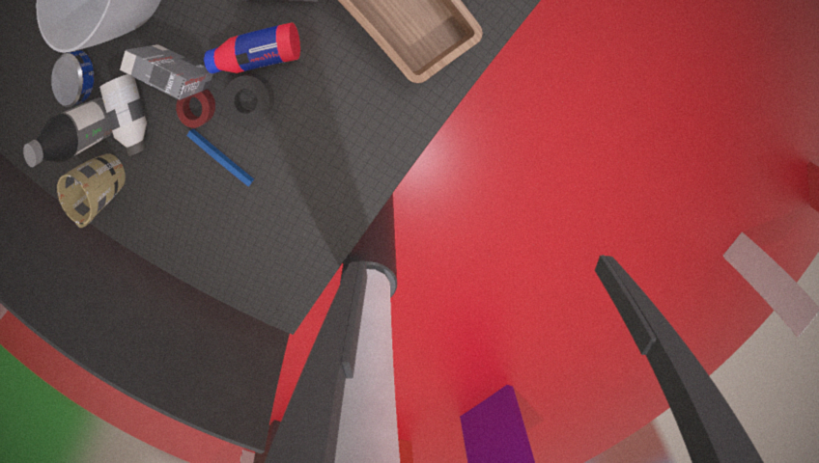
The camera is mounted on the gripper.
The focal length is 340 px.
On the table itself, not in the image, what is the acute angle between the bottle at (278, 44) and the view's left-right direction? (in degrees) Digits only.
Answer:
4
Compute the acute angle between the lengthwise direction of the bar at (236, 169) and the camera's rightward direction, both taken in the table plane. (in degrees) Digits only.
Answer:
46
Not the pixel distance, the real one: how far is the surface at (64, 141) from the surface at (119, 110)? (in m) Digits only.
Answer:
0.087
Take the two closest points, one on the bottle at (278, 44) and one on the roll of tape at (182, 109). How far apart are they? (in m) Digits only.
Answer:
0.031
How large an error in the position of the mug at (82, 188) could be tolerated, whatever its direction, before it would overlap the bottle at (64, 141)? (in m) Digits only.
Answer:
0.027
